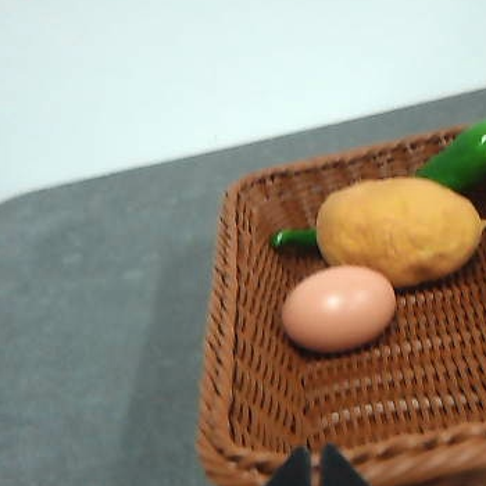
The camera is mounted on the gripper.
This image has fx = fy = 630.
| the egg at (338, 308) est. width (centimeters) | 6 |
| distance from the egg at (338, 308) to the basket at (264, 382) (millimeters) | 55 |
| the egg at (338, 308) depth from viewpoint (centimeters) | 31 |
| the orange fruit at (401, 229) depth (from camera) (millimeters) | 335 |
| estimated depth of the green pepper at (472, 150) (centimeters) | 38 |
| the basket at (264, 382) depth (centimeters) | 28 |
